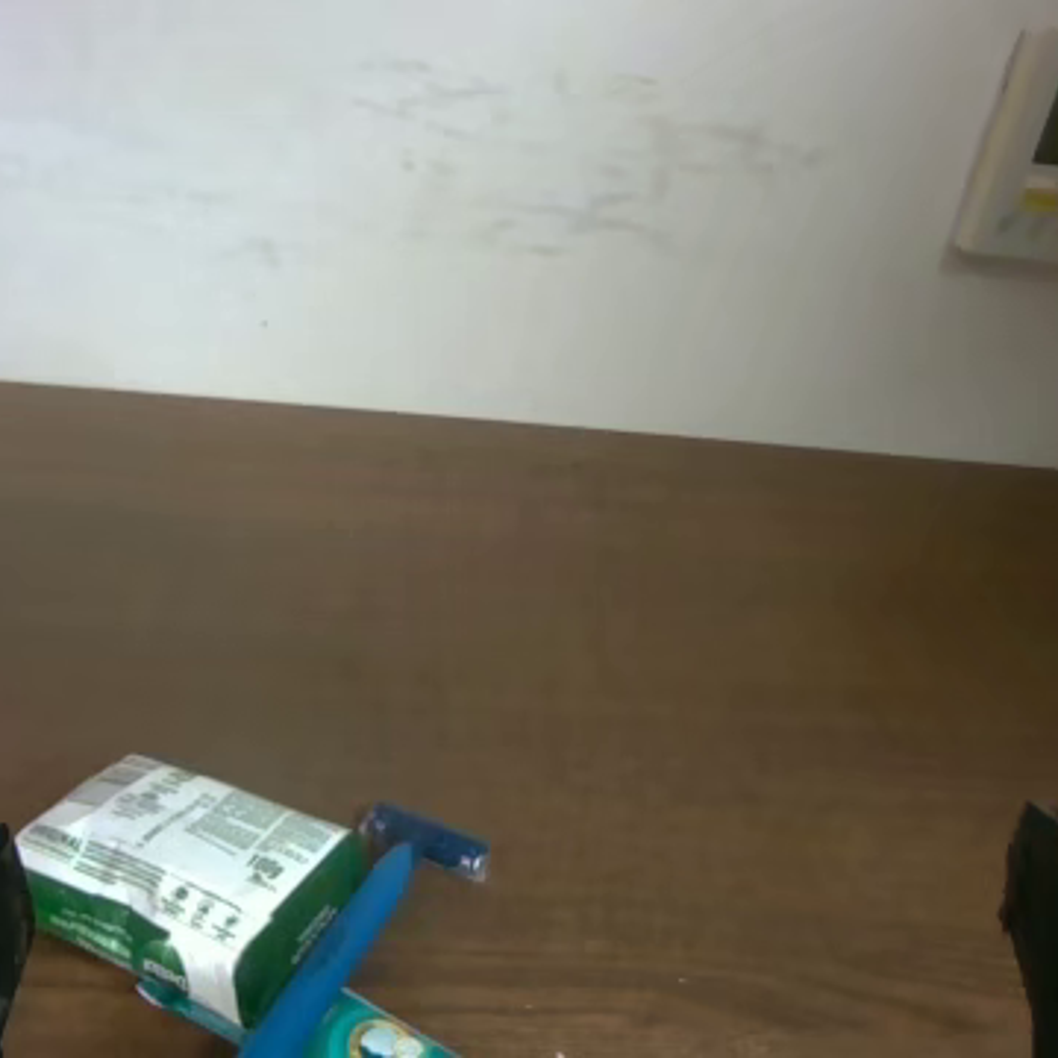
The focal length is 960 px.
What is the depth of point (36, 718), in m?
0.34
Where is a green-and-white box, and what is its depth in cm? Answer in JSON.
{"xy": [192, 880], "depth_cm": 24.7}
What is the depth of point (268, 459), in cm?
54.8
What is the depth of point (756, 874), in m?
0.32
